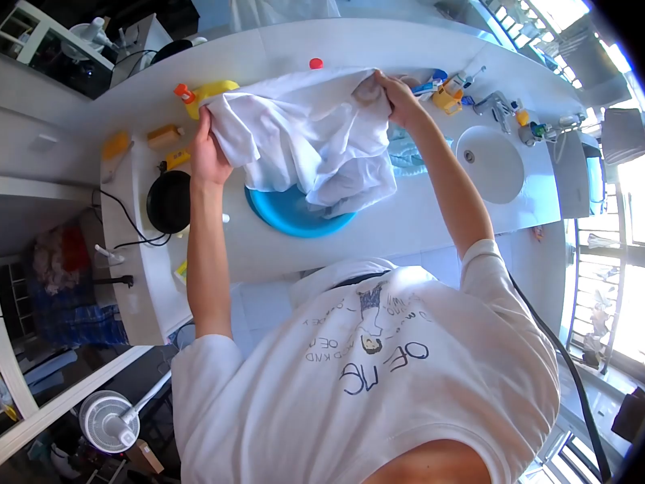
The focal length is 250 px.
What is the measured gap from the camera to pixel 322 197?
760mm

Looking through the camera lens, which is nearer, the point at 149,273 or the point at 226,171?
the point at 226,171

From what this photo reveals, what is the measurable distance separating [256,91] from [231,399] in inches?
16.39

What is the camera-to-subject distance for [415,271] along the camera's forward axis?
18.28 inches

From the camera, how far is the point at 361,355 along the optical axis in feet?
0.861

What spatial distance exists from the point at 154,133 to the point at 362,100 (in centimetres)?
64.4

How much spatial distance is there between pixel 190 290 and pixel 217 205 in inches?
5.91

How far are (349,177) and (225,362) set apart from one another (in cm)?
59.2

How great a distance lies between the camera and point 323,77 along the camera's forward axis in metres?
0.346

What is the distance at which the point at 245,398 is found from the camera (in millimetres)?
230

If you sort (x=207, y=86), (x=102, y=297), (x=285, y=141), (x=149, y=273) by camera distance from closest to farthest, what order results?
(x=285, y=141)
(x=207, y=86)
(x=149, y=273)
(x=102, y=297)

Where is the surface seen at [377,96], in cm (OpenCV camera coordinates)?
(10.4, -26.2, 38.5)

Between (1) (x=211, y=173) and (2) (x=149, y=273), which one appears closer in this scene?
(1) (x=211, y=173)

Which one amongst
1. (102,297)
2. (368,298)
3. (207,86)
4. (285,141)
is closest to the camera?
(368,298)

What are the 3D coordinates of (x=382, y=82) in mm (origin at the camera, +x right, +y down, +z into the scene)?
(115, -289, 374)

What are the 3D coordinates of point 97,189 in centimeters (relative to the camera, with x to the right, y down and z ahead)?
(-70.6, -18.7, 53.3)

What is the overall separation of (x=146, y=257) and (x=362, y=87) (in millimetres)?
670

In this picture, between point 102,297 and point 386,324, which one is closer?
point 386,324

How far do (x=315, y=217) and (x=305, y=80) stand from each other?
1.633 feet

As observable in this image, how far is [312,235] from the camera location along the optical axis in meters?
0.811

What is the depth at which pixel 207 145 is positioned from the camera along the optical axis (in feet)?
1.032

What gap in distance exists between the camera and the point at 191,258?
0.363 metres

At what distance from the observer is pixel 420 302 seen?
0.354 meters
